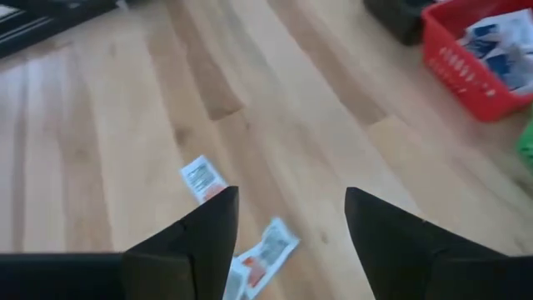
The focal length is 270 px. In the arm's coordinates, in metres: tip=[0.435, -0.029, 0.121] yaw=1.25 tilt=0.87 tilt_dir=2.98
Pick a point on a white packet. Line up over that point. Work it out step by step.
White packet: at (265, 257)
Going straight down, the gripper lands at: (309, 247)
Offset right in the image ≈ -0.037 m
Offset up in the image ≈ -0.008 m
Image right, in the arm's axes = (cos(yaw), sin(yaw)) = (cos(1.25), sin(1.25)) = (0.315, 0.949)
Image up, in the arm's axes = (-sin(yaw), cos(yaw)) = (-0.949, 0.315)
Move = offset right × image right + offset up × image up = -0.037 × (0.315, 0.949) + (-0.008) × (-0.949, 0.315) = (-0.004, -0.038) m
Target = tip + move = (0.435, -0.029) + (-0.004, -0.038) = (0.431, -0.067) m
Length of the move = √((-0.004)² + (-0.038)²) = 0.038 m
Lined up to begin with (within 0.02 m)? 0.038 ≥ 0.02, so no
